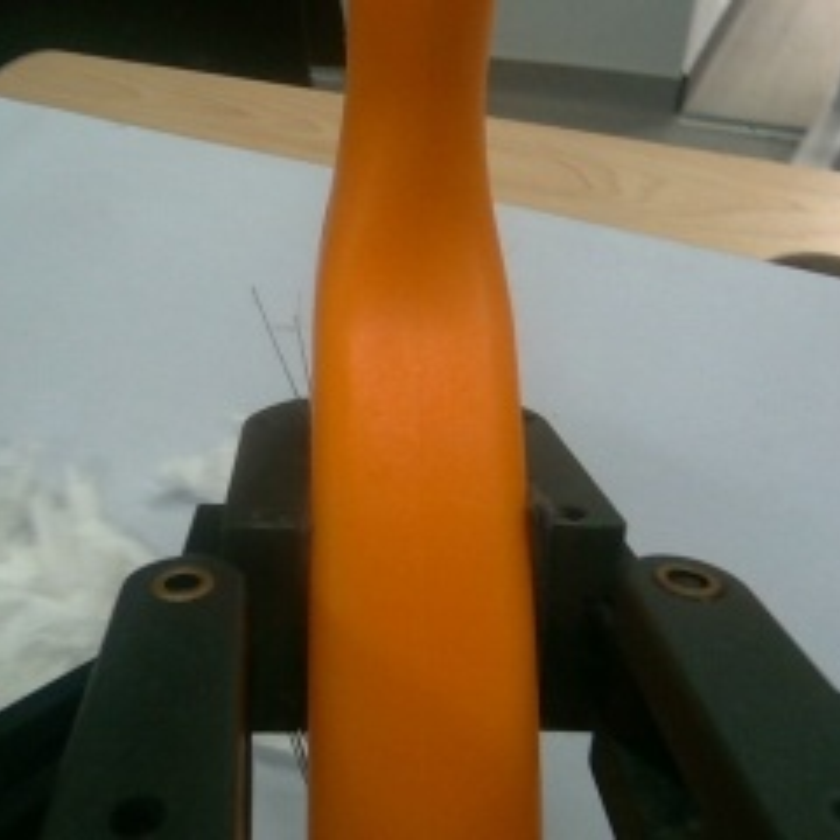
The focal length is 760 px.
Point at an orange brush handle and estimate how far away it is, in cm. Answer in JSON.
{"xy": [421, 701], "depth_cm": 7.0}
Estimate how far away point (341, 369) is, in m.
0.08
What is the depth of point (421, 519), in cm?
7.7
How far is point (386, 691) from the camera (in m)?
0.07
